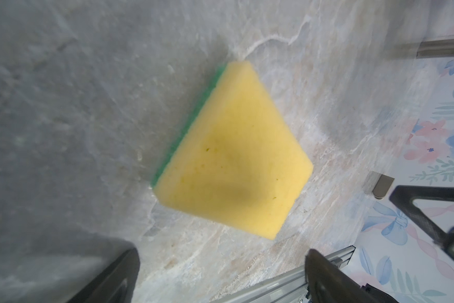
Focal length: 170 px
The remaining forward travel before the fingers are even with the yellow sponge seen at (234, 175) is 1.8 cm.
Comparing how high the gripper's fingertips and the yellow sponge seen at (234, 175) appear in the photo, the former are lower.
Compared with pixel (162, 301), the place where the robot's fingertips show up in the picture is higher.
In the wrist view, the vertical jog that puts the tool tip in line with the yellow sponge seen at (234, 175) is 3.9 cm up.
